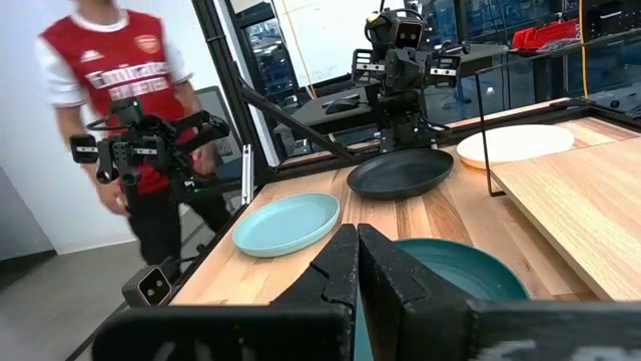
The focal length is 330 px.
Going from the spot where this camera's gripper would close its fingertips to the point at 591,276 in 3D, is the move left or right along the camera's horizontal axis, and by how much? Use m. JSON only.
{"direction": "right", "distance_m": 0.194}

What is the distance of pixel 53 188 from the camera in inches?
116.44

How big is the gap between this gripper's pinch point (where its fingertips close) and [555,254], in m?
0.328

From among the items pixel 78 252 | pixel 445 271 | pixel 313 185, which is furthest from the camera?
pixel 78 252

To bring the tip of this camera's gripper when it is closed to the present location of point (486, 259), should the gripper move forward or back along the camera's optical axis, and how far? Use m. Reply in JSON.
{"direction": "forward", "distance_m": 0.223}

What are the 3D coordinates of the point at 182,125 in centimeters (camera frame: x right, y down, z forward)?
(-40.2, -15.4, 90.1)

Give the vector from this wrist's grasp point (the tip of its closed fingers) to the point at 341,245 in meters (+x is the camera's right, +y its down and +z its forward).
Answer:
(-0.007, -0.002, -0.023)

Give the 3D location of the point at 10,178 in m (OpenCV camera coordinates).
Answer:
(-2.909, -0.023, 2.959)

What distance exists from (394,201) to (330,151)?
27.6 cm

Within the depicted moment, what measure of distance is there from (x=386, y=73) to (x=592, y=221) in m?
0.365

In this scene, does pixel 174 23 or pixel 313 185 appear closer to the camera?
pixel 313 185

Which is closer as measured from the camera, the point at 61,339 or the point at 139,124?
the point at 139,124

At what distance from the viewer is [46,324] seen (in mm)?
2115

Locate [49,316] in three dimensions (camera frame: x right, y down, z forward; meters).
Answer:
(-1.899, 0.920, 2.202)

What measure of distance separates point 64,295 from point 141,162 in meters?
2.471

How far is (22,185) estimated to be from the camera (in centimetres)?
298.0

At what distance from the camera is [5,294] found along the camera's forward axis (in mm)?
2725

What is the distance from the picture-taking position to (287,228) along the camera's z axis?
562mm

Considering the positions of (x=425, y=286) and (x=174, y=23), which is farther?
(x=174, y=23)

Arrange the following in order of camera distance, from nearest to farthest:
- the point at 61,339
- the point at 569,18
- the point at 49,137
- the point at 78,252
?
1. the point at 61,339
2. the point at 569,18
3. the point at 49,137
4. the point at 78,252

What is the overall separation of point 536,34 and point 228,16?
290.7cm

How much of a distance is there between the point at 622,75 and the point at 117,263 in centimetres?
485.2

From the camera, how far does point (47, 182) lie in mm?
2936

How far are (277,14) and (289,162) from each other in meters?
2.812

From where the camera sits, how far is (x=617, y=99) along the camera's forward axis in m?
3.056

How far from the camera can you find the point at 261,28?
3.444m

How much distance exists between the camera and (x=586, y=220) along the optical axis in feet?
1.022
